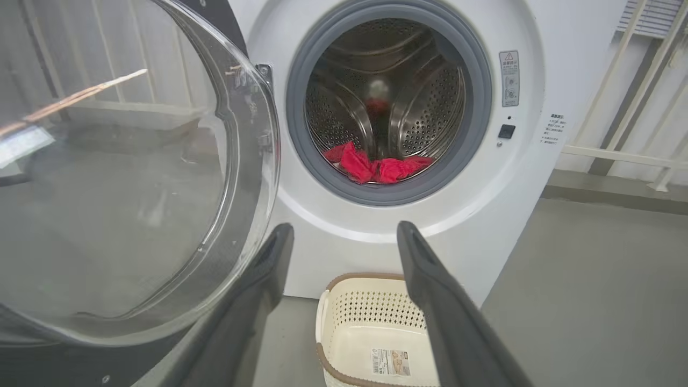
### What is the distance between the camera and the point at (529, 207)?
The depth is 458 millimeters.

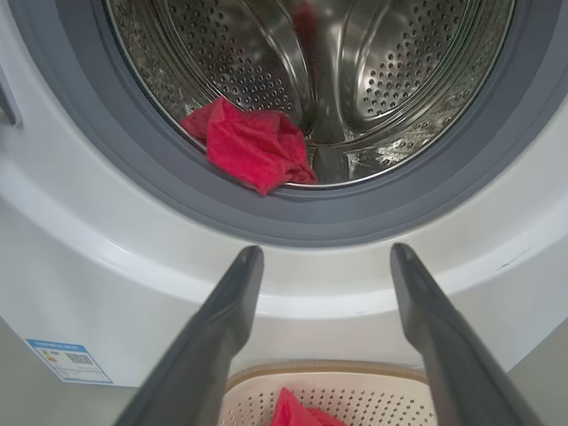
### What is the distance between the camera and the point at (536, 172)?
The depth is 208 millimeters.

